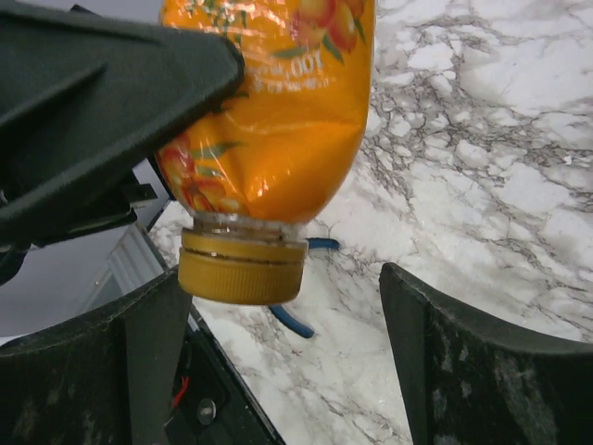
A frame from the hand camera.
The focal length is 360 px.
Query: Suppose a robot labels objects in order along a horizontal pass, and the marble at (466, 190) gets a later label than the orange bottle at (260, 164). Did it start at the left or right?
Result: left
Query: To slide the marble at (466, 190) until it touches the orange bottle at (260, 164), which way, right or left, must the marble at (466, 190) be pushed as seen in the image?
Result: left
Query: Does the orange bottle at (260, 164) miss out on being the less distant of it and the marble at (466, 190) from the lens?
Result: no
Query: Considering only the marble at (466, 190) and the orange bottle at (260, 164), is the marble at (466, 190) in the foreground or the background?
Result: the background
